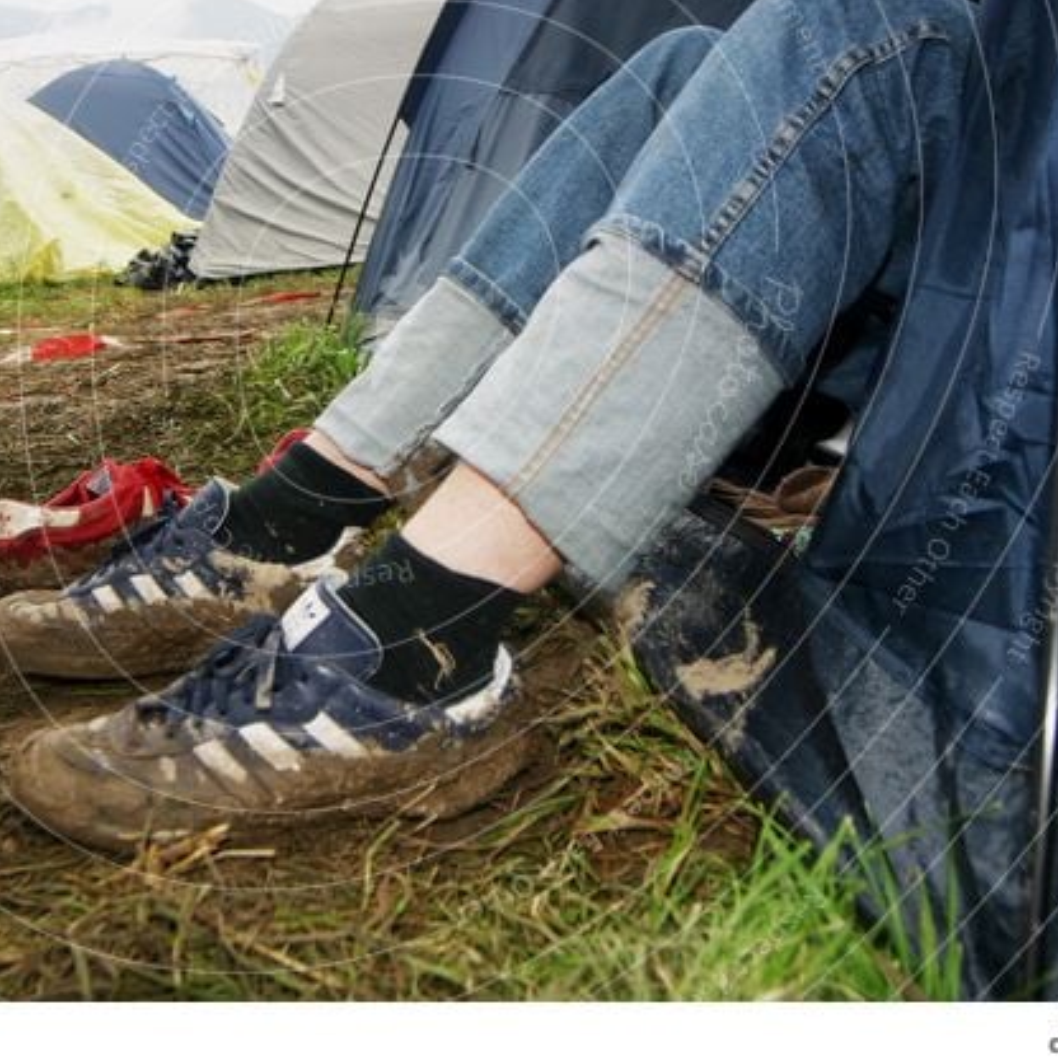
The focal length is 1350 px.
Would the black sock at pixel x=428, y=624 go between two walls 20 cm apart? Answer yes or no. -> Yes
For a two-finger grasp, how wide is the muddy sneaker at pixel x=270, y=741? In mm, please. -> 100 mm
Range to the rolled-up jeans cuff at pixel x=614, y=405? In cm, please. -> 60.6 cm
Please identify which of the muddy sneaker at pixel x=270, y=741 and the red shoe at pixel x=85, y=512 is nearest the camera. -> The muddy sneaker
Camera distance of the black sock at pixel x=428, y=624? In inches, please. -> 25.4 in
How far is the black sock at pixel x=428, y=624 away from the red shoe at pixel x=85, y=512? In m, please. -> 0.362 m
